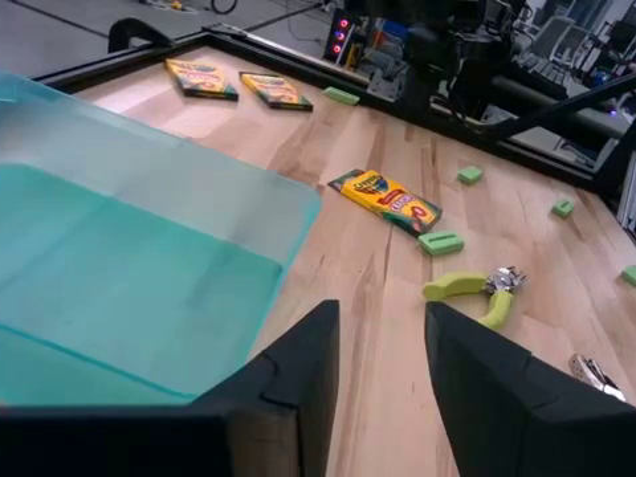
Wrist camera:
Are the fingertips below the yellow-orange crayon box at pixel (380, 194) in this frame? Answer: Yep.
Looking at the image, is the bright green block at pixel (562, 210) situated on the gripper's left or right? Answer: Right.
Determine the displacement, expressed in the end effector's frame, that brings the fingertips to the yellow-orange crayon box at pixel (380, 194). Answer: Right by 2.0 centimetres, down by 3.0 centimetres, forward by 25.9 centimetres.
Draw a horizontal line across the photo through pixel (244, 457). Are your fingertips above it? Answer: Yep.
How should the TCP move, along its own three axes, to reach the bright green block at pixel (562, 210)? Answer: Right by 22.7 centimetres, down by 7.0 centimetres, forward by 35.5 centimetres.
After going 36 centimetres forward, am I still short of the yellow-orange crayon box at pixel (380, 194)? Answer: Nope.
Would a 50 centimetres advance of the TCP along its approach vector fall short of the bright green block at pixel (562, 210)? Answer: Nope.
